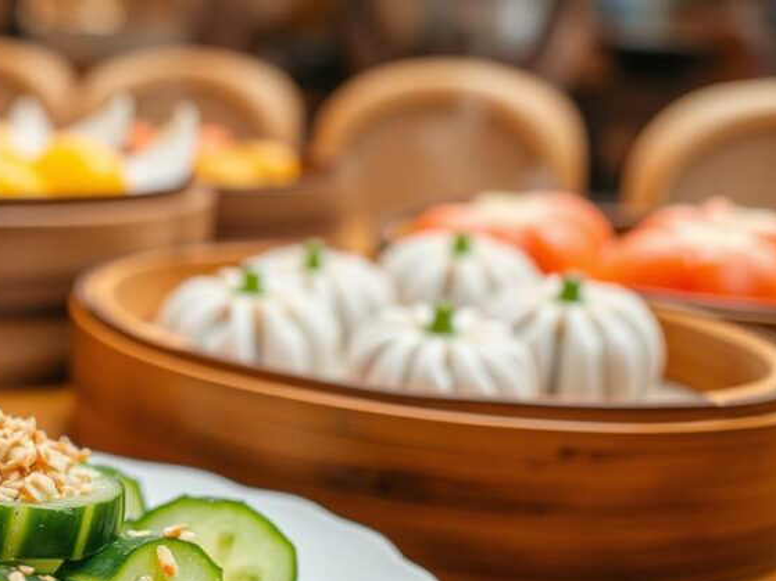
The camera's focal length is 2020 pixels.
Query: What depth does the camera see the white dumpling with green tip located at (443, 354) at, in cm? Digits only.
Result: 53.1
